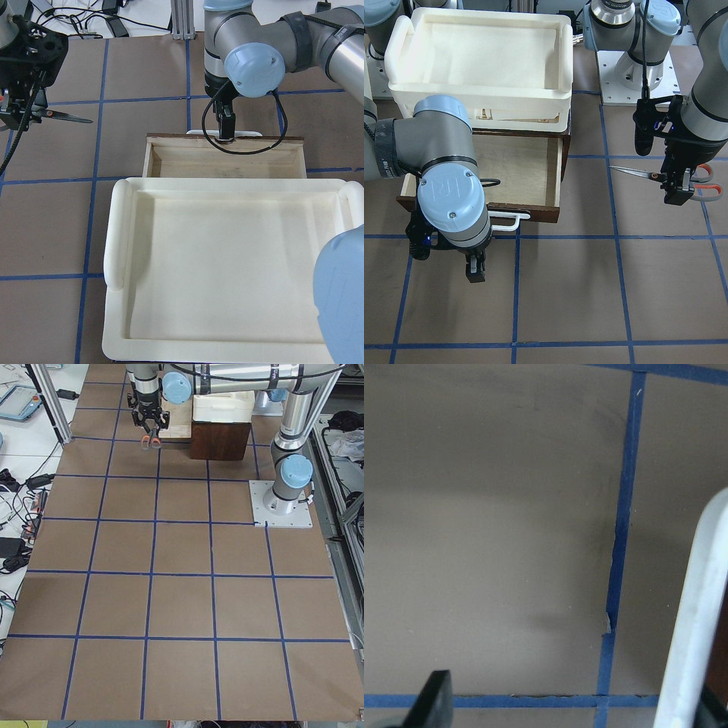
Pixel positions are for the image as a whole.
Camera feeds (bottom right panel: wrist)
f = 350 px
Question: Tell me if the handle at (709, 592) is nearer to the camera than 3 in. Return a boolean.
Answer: False

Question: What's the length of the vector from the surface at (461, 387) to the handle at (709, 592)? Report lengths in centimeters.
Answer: 19.1 cm

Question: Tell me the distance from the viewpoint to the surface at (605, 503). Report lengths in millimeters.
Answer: 250 mm

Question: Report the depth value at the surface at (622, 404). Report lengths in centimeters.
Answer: 24.1 cm

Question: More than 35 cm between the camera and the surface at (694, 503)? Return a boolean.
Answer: False

